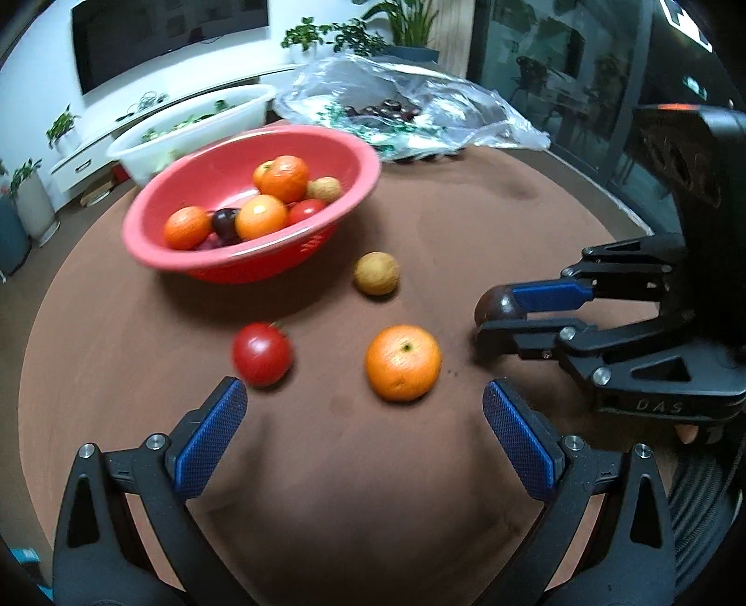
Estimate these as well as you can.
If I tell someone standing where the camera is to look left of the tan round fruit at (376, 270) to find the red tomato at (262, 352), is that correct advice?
yes

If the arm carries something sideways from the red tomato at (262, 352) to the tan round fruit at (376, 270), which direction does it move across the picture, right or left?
right

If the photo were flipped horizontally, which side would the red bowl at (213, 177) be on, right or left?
right

